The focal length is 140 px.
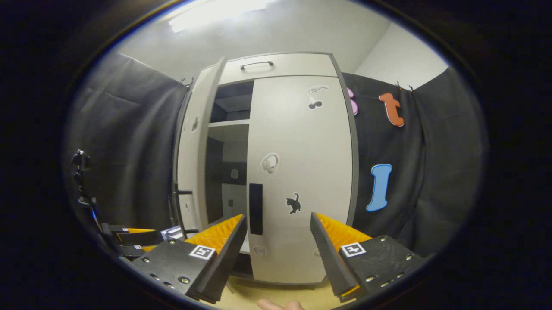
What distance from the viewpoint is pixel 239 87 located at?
16.12 inches

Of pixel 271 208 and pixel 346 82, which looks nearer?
pixel 271 208

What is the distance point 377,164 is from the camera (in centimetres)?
62.5

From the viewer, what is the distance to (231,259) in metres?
0.080

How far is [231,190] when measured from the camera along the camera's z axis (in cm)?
66.6

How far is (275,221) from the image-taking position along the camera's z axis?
1.042 feet

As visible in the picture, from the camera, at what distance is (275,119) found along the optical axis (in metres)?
0.344

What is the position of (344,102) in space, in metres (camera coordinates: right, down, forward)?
(0.183, -0.171, 0.316)

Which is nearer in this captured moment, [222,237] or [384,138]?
[222,237]

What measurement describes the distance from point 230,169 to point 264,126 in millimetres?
412

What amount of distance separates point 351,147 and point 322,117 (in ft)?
0.368

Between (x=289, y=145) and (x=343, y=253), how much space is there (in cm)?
28.9

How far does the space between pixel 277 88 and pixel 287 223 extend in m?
0.418

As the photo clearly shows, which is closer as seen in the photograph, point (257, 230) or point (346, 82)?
point (257, 230)

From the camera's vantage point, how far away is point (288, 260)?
30.6 cm

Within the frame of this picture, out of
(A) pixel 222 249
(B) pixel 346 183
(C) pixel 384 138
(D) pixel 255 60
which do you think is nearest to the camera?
(A) pixel 222 249

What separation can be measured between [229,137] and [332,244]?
58.1 centimetres

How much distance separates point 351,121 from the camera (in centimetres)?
30.9

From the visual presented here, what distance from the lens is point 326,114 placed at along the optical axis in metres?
0.322

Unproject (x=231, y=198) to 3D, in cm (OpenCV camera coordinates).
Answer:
(-23.5, 23.6, 66.5)

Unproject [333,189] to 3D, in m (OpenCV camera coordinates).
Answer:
(0.136, 0.086, 0.304)

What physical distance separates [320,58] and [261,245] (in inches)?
27.88

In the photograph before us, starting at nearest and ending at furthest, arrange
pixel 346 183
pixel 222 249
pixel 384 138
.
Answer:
pixel 222 249 < pixel 346 183 < pixel 384 138
